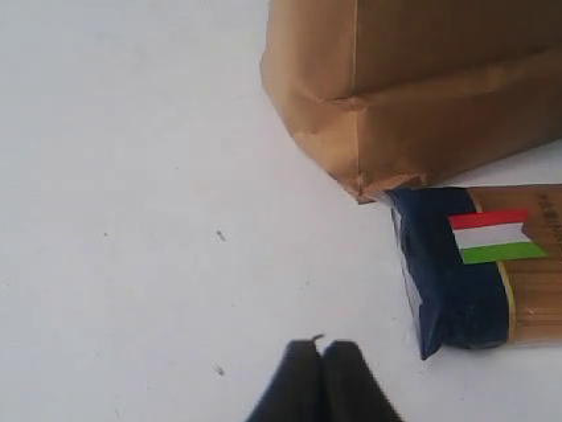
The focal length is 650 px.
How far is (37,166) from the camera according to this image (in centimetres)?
37.0

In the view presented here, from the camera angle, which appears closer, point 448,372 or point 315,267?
point 448,372

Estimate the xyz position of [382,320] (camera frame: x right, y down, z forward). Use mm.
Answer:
(45, 49, 288)

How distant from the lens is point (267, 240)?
0.326 metres

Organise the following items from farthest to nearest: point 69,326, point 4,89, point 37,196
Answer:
point 4,89, point 37,196, point 69,326

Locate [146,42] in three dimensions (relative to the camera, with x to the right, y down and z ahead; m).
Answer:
(-0.094, -0.118, 0.465)

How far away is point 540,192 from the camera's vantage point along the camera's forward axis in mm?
306

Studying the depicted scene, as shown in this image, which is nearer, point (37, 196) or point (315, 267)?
point (315, 267)

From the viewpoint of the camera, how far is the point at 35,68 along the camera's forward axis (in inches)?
17.40

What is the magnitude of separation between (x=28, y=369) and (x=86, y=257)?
2.47 inches

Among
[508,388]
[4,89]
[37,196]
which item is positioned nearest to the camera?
[508,388]

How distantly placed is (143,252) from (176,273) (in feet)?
0.073

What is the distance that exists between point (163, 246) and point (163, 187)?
1.73 inches

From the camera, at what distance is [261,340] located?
282mm

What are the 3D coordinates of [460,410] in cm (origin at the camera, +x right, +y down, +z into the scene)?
(7.1, 7.9, 25.6)

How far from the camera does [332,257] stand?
12.46 inches

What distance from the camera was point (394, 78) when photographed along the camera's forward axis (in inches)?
11.73

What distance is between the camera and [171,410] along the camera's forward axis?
260 millimetres

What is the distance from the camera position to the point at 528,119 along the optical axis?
13.55 inches

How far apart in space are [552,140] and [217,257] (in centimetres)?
20.6

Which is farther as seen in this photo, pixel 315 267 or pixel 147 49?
pixel 147 49

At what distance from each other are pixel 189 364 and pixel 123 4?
0.328 meters

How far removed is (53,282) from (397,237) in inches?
6.40
